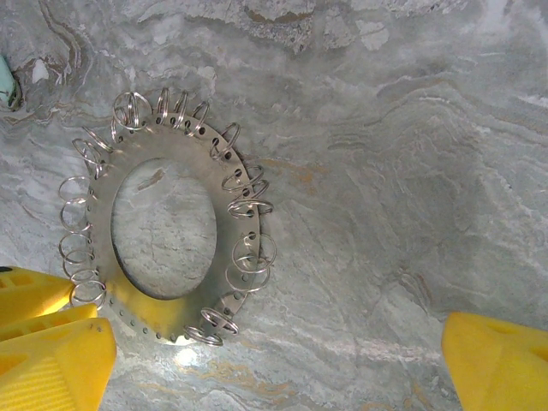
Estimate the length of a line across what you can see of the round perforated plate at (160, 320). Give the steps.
Physical span ≈ 12.8 cm
Opposite edges: (153, 116), (193, 325)
Apparent span = sqrt((193 - 153)^2 + (325 - 116)^2) = 213 px
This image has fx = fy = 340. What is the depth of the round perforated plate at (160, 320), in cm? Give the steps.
Depth = focal length * physical span / apparent span = 340 * 12.8 / 213 = 20.4 cm
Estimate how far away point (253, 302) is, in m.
0.18
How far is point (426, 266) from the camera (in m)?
0.14
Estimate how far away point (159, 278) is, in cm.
20.6
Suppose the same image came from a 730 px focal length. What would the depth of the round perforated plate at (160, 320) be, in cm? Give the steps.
Depth = focal length * physical span / apparent span = 730 * 12.8 / 213 = 43.9 cm
